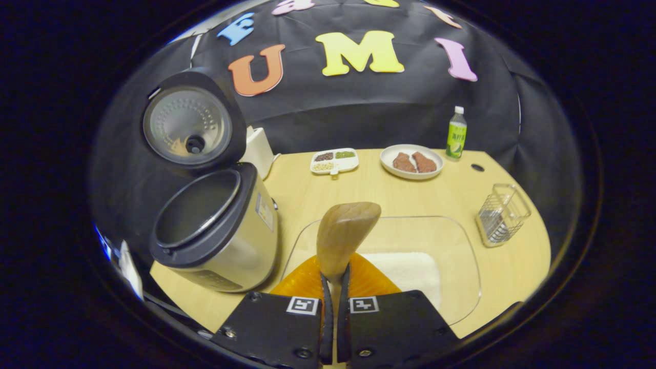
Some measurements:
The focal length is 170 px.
At what distance from the camera does the spot at pixel (288,210) appear?
a: 63.0 in
b: 31.6 in
c: 15.8 in
-> c
Between the white box at (258,146) and the wooden spoon at (344,233), what's closest to the camera?
a: the wooden spoon
b: the white box
-> a
The green bottle at (455,134) or the rice cooker at (215,225): which one is nearer the camera?
a: the green bottle
b: the rice cooker
-> b
From the camera's point of view, which is nearer: the table at (369,189) or the spot at pixel (296,254)?
a: the spot at pixel (296,254)
b: the table at (369,189)
-> a
Determine the additional camera distance of the spot at pixel (413,202) over the spot at pixel (241,275).
a: 4.9 in
b: 7.3 in
-> b
